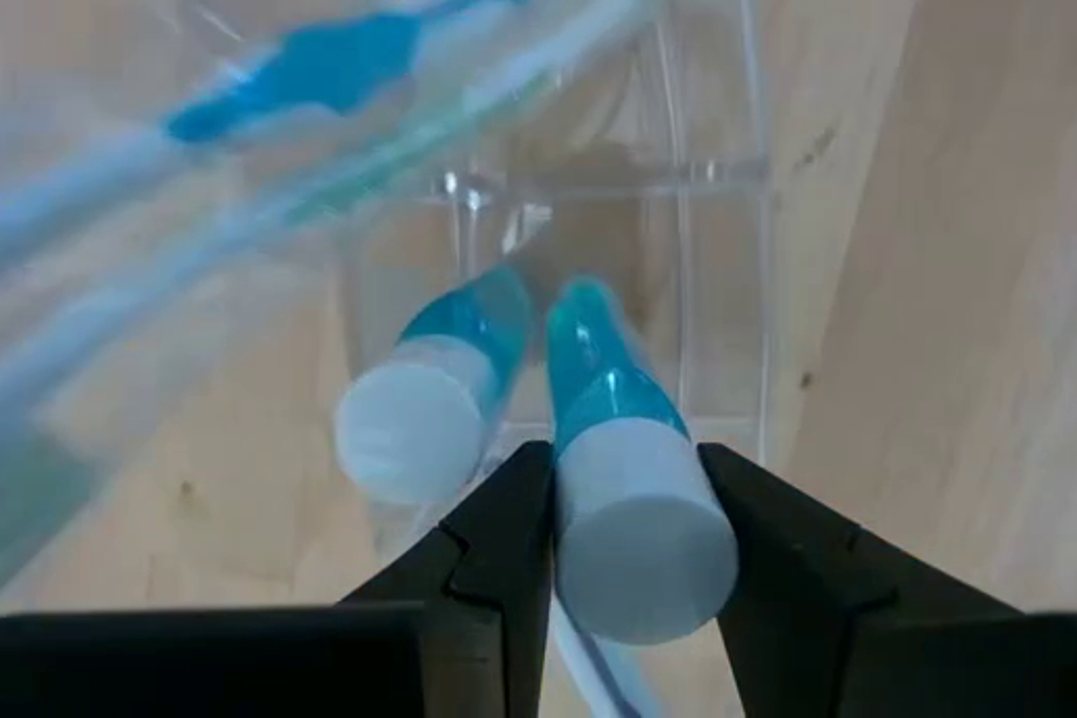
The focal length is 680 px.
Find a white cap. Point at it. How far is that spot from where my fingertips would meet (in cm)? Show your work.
Where the fingertips would meet: at (625, 467), depth ≈ 11.0 cm
White cap: at (648, 549), depth ≈ 7.9 cm
Forward = object depth − fingertip depth = 7.9 − 11.0 = -3.1 cm
Right of the fingertips ≈ 0.0 cm
Down from the fingertips ≈ 0.4 cm
Straight-line distance = √(forward² + right² + down²) = √((-3.1)² + 0.0² + 0.4²) = 3.1 cm
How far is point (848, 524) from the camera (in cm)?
7.6
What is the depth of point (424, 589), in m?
0.062
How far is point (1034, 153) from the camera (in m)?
0.171
